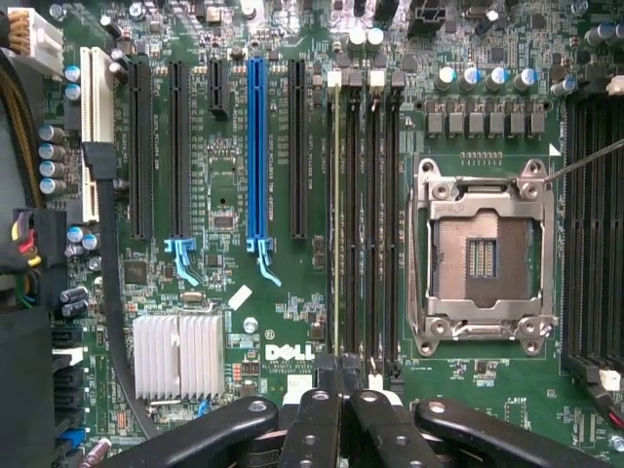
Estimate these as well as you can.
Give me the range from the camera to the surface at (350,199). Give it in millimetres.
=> 198 mm.
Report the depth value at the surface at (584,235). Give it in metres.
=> 0.200 m.
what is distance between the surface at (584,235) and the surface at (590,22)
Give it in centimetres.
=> 11.0 cm.
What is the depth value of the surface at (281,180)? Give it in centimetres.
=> 20.1 cm.
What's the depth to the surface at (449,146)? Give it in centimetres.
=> 19.9 cm.
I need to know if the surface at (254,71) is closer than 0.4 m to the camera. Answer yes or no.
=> Yes.
